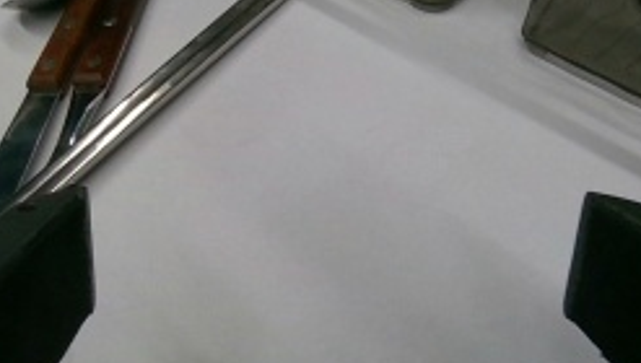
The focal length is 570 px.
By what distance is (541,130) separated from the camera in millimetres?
196

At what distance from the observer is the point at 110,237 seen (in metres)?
0.169

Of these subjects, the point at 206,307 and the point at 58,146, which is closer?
the point at 206,307

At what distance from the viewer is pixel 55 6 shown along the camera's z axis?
0.255 meters

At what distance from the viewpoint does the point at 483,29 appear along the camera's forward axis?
0.766 feet

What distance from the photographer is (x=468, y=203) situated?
0.577 feet

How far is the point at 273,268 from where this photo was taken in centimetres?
16.1

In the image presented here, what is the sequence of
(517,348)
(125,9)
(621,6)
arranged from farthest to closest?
1. (125,9)
2. (621,6)
3. (517,348)

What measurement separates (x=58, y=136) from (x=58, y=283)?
136mm

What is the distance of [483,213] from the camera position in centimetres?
17.3

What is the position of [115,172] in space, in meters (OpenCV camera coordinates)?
(-0.070, -0.003, 0.187)

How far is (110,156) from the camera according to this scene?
7.57 inches

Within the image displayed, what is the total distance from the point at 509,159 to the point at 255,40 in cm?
11.2

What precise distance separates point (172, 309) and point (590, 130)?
146 mm

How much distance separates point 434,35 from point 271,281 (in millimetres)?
129

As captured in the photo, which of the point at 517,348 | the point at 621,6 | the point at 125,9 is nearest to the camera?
the point at 517,348

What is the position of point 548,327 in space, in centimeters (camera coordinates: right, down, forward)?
(5.8, 3.7, 14.9)

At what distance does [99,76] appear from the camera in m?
0.206

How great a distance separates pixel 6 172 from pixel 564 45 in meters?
0.202

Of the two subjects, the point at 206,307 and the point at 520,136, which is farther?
the point at 520,136

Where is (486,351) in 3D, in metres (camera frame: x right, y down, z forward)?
(0.041, 0.042, 0.145)

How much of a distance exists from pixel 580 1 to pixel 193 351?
0.170 metres

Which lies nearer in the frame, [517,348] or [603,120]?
[517,348]
